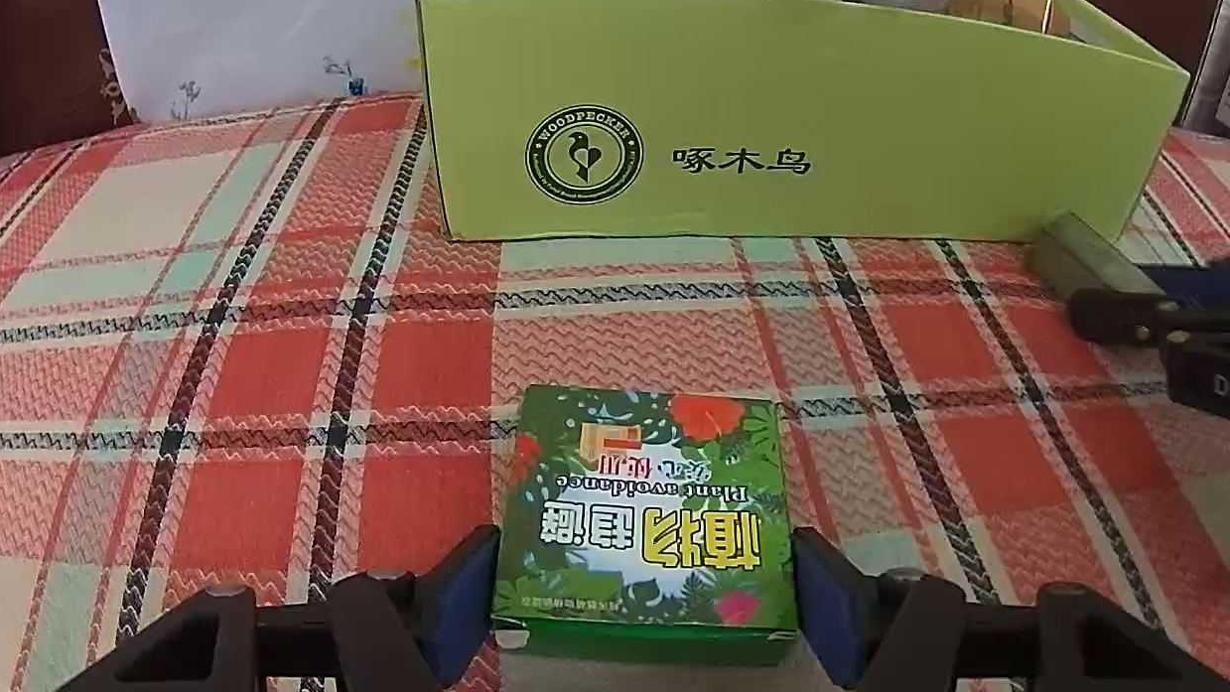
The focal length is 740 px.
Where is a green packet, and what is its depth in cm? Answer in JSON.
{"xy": [644, 508], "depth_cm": 14.5}
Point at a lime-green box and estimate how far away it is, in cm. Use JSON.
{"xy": [621, 114], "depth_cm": 21.4}
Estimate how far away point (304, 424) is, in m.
0.185
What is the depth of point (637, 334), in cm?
21.7
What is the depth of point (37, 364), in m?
0.188
